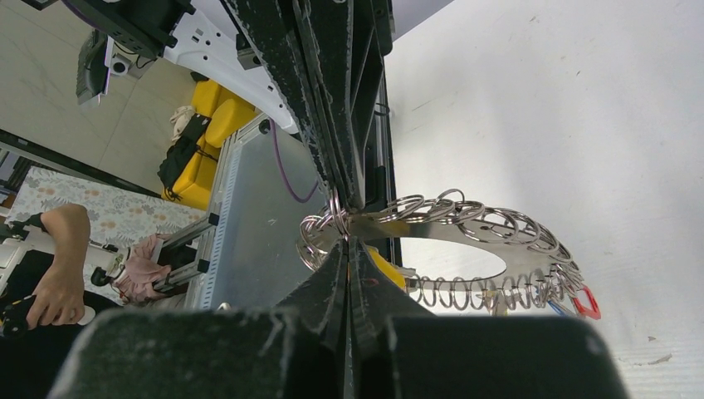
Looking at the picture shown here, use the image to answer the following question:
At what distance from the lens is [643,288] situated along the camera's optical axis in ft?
1.024

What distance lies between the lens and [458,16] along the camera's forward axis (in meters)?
0.622

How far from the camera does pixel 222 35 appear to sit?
459mm

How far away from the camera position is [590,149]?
15.28 inches

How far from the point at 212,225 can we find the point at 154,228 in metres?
1.777

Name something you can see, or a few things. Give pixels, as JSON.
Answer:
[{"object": "band", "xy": [432, 230]}]

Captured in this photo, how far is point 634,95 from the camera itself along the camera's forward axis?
38.0 cm

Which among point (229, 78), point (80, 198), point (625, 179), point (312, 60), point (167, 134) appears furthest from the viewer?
point (167, 134)

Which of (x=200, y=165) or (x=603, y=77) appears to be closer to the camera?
(x=603, y=77)

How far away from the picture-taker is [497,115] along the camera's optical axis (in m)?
0.486

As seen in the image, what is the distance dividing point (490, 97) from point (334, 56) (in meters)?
0.440

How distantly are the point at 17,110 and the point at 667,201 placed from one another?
3.013 m

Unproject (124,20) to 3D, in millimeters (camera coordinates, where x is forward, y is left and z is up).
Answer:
(390, 251, 201)

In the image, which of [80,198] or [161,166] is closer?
[80,198]

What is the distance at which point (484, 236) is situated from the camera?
158 millimetres

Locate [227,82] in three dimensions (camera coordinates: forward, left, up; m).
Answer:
(0.477, 0.168, 0.161)

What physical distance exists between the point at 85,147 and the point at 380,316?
2.927 m

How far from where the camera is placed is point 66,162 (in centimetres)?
227.6
